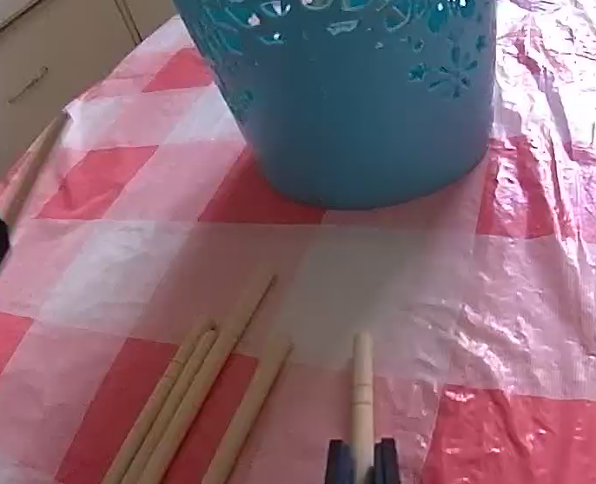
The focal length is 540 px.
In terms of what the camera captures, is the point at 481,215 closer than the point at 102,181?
Yes

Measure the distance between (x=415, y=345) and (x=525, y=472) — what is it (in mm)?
48

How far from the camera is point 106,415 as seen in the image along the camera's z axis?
158 mm

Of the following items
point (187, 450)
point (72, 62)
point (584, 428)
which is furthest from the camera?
point (72, 62)

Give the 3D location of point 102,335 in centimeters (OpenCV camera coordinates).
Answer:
(-7.3, 3.2, 18.5)

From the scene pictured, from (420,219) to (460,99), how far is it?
0.04 m

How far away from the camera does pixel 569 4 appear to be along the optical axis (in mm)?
279

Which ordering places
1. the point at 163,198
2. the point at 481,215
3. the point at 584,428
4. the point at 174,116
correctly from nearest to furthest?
the point at 584,428, the point at 481,215, the point at 163,198, the point at 174,116

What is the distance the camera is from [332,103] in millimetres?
160

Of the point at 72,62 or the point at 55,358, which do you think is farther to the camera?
the point at 72,62

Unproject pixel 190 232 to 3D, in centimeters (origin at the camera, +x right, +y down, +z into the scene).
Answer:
(-4.3, -0.5, 21.2)

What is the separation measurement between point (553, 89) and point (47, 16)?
4.399 feet

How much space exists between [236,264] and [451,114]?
0.297ft

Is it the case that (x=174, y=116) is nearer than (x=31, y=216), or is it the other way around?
(x=31, y=216)

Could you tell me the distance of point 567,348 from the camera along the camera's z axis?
0.13m

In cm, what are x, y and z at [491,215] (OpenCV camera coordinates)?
(6.5, -1.0, 17.3)

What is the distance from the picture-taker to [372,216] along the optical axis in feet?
0.62

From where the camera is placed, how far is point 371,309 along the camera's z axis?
15.9 centimetres

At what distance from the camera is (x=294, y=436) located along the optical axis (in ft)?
0.44

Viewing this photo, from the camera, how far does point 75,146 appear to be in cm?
30.5

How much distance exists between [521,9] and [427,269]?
0.22 m

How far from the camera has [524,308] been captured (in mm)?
143
